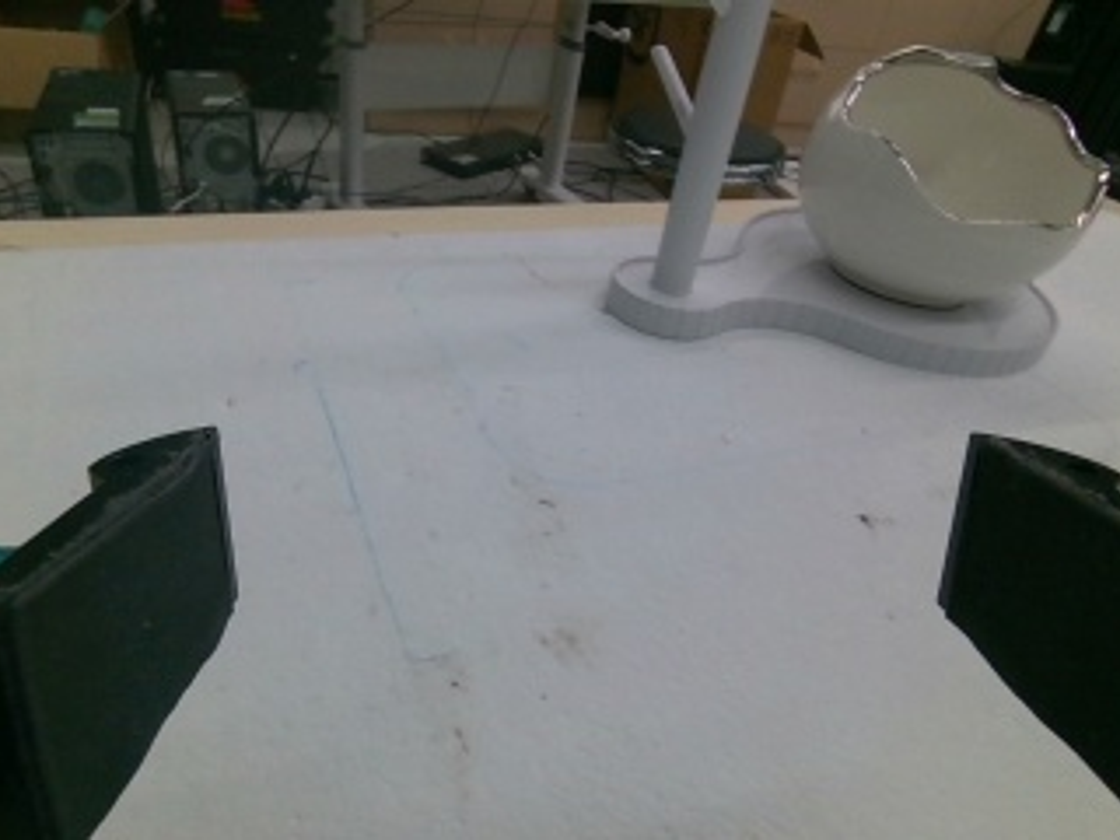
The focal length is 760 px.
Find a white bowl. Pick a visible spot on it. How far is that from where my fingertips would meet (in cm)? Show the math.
Where the fingertips would meet: at (576, 470), depth ≈ 11.4 cm
White bowl: at (950, 180), depth ≈ 42.7 cm
Ahead = object depth − fingertip depth = 42.7 − 11.4 = 31.3 cm
Right of the fingertips ≈ 23.8 cm
Down from the fingertips ≈ -14.3 cm
Total distance = √(ahead² + right² + down²) = √(31.3² + 23.8² + (-14.3)²) = 41.8 cm
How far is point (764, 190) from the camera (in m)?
1.259
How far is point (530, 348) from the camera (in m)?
0.333
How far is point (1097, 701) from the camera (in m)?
0.073
